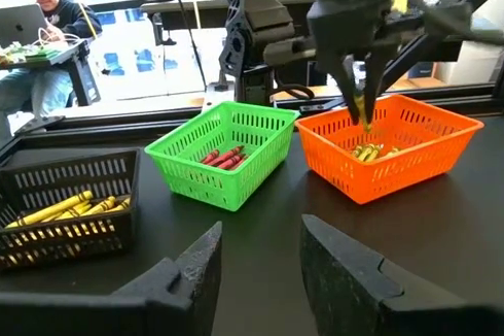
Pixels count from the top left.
the green bin near (254,126)_width: 16.6 centimeters
the crayon near (69,202) compared to the green bin near (254,126), nearer: the crayon
